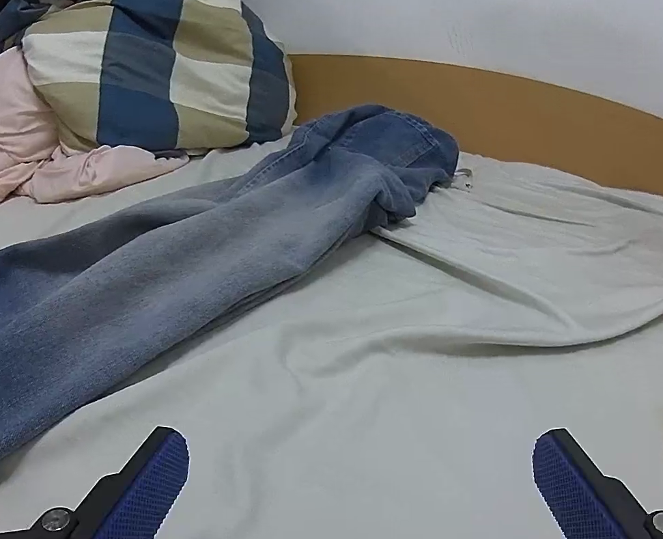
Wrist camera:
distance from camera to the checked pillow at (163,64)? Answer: roughly 71.8 centimetres
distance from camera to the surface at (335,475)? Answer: roughly 17.1 centimetres
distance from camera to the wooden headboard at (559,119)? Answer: roughly 81.2 centimetres
